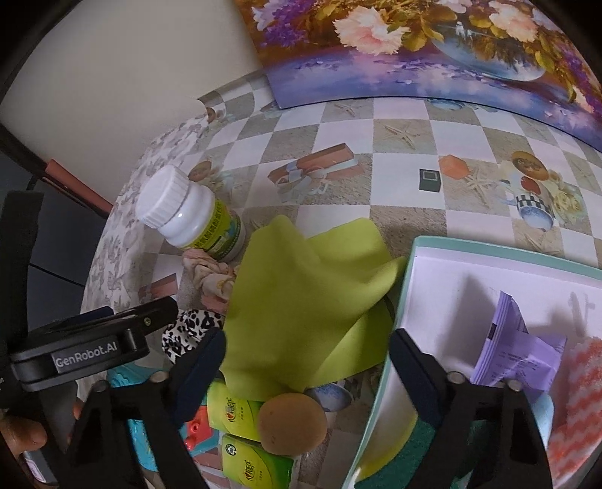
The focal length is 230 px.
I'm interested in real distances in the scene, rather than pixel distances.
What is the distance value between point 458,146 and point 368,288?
0.600ft

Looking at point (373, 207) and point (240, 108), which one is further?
point (240, 108)

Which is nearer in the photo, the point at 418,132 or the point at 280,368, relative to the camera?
the point at 280,368

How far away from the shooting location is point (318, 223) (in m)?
0.200

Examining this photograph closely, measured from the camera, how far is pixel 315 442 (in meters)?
0.126

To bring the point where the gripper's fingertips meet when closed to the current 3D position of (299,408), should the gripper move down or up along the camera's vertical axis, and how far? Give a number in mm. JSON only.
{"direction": "down", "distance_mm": 56}

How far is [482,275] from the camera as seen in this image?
0.436ft

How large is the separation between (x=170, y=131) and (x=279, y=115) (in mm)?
372

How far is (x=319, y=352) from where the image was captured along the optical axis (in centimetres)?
13.3

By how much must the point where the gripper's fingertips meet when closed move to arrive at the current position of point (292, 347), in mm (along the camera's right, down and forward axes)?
(-9, 13, 3)

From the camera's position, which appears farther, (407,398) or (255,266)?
(255,266)

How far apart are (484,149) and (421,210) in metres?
0.115

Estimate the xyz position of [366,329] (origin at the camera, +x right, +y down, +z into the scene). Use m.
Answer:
(0.043, 0.045, 0.153)

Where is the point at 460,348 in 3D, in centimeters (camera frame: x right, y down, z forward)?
(10.7, 5.7, 12.5)

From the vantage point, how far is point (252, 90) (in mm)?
306

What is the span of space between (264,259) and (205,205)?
6.5cm

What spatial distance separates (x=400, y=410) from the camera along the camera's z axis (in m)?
0.126

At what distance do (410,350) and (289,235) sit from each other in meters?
0.119

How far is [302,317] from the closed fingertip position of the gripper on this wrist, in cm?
0.8

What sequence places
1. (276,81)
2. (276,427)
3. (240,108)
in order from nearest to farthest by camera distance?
1. (276,427)
2. (276,81)
3. (240,108)

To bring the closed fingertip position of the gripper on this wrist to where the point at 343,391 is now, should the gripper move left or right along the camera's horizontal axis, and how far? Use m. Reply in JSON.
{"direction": "right", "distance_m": 0.027}

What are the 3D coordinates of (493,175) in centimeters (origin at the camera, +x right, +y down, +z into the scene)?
(17.8, -8.5, 15.1)

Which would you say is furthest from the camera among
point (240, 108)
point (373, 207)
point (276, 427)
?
point (240, 108)

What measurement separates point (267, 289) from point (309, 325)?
0.039 m

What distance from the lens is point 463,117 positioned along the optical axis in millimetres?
180

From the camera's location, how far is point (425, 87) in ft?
0.635

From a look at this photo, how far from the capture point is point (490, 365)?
92 millimetres
